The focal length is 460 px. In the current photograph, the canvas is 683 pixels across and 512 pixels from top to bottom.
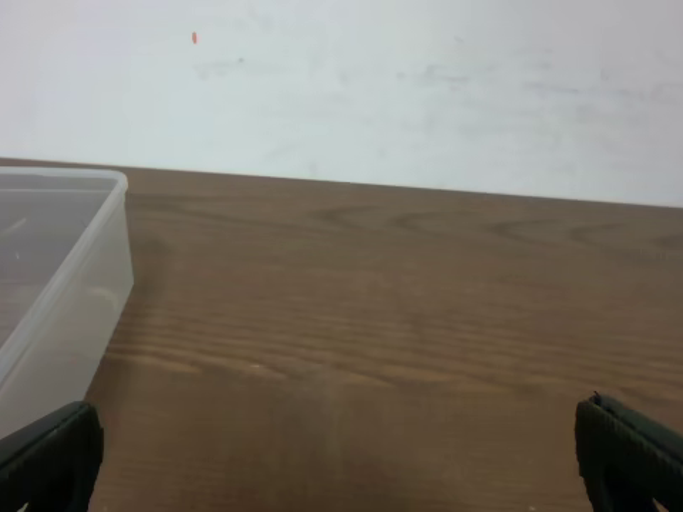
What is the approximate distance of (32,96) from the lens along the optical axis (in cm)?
58.2

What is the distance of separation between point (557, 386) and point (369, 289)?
0.557 ft

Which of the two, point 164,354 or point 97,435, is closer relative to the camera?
point 97,435

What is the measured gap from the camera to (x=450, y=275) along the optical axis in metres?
0.44

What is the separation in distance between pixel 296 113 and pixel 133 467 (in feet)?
1.42

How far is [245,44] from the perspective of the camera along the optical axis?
21.00 inches

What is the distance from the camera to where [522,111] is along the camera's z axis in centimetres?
55.1

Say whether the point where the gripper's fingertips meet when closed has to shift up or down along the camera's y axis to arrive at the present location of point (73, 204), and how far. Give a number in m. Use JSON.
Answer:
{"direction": "up", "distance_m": 0.075}

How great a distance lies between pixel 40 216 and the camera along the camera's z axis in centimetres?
38.2

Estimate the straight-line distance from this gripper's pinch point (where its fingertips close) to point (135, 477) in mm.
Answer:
216

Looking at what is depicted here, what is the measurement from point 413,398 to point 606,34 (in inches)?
18.19

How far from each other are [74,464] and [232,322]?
11.54 inches

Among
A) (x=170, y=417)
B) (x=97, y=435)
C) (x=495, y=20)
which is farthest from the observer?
(x=495, y=20)

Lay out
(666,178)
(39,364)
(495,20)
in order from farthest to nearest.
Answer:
(666,178)
(495,20)
(39,364)

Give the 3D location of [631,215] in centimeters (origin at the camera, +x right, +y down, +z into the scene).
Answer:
(36.8, -5.2, 57.4)

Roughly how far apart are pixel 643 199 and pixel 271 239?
49.3 centimetres

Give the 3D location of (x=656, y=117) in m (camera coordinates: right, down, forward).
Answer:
(0.381, -0.167, 0.543)

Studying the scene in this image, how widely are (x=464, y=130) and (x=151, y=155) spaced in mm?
406

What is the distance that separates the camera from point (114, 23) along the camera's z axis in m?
0.53

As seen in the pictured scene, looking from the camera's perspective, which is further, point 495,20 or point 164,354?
point 495,20

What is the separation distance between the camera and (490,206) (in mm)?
573

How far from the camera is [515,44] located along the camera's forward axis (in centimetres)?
51.3

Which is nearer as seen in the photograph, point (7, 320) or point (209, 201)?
point (7, 320)

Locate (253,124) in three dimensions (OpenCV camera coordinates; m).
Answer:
(-0.109, -0.165, 0.582)

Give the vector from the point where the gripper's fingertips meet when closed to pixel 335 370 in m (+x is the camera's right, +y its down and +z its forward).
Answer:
(-0.006, 0.048, 0.236)

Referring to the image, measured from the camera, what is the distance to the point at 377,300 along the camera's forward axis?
0.40m

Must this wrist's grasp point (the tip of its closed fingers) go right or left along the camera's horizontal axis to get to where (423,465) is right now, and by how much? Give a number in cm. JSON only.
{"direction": "right", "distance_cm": 4.7}
